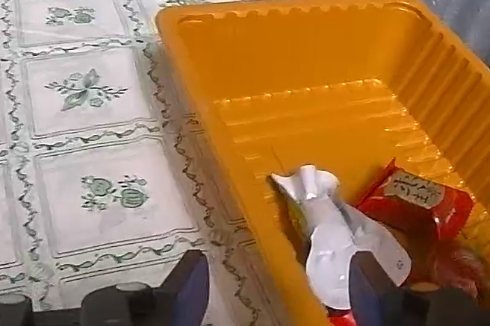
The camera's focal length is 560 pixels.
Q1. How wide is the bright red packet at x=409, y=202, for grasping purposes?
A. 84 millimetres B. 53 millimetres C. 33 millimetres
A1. C. 33 millimetres

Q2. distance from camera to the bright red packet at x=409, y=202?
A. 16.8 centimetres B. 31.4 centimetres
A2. B. 31.4 centimetres

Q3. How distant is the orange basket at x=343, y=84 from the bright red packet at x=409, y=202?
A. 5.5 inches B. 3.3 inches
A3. A. 5.5 inches

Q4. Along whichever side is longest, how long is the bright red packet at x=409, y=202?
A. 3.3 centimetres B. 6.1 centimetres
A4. B. 6.1 centimetres

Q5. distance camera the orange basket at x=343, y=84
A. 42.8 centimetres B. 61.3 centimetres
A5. A. 42.8 centimetres

